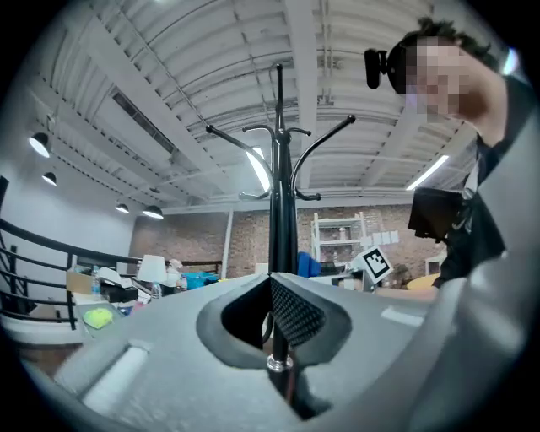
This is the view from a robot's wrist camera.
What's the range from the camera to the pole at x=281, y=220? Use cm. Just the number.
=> 25.2
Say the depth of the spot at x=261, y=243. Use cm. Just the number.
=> 318.2
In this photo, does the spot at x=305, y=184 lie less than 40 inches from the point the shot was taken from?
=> No
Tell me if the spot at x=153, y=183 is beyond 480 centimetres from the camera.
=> No
